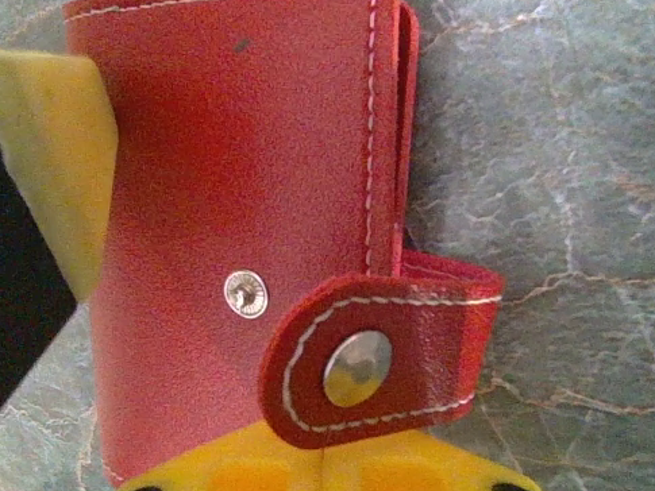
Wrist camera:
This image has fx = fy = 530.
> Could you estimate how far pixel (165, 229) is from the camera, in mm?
94 mm.
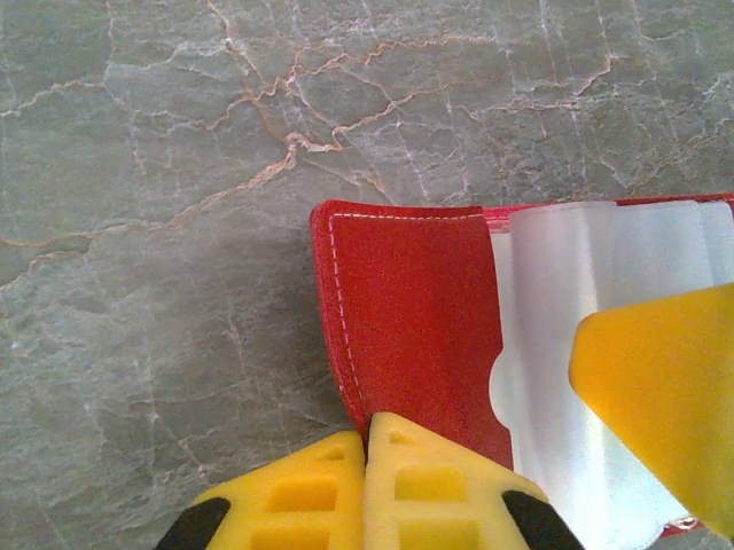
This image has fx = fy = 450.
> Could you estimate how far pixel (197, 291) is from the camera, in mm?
110 mm.
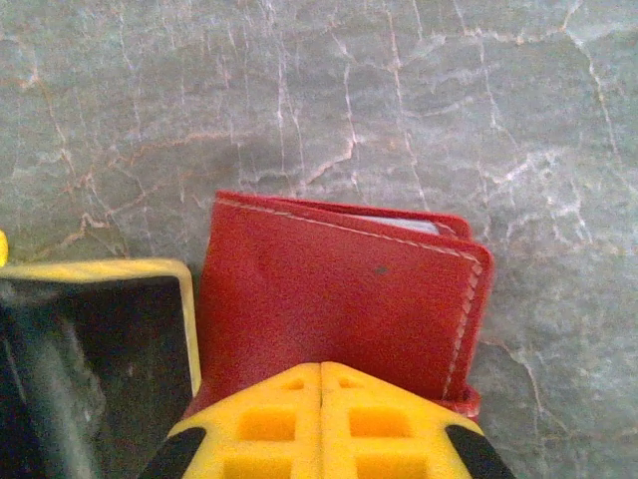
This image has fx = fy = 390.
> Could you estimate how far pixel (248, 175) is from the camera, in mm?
122 mm.
